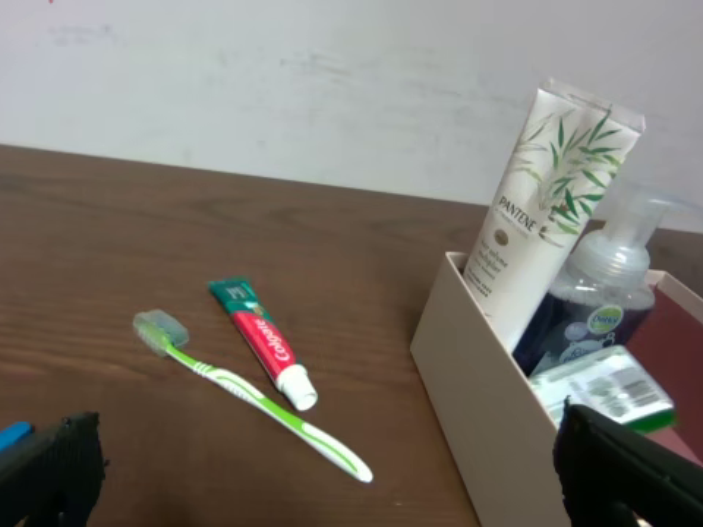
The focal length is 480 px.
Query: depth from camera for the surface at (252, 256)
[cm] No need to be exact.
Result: Approx. 44 cm
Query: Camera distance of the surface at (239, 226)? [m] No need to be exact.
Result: Approx. 0.49 m
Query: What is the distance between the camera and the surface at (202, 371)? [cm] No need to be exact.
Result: Approx. 30 cm
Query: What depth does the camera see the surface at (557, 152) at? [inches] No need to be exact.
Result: Approx. 10 in
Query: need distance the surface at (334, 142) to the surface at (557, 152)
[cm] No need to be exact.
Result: Approx. 37 cm
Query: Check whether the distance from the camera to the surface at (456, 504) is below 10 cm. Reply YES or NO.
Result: NO
